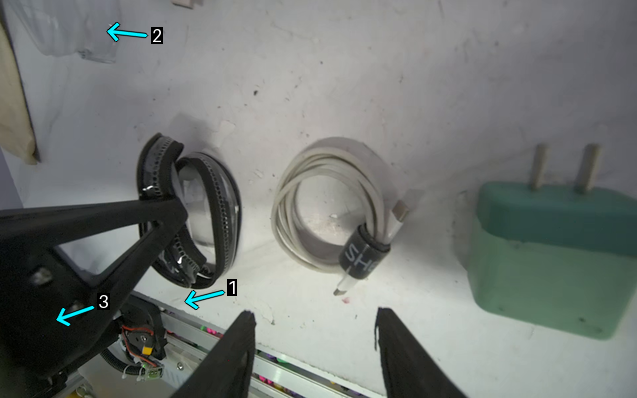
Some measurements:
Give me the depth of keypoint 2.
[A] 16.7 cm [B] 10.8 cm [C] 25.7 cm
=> A
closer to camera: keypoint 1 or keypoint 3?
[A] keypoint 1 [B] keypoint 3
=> B
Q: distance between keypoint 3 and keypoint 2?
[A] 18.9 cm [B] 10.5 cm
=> A
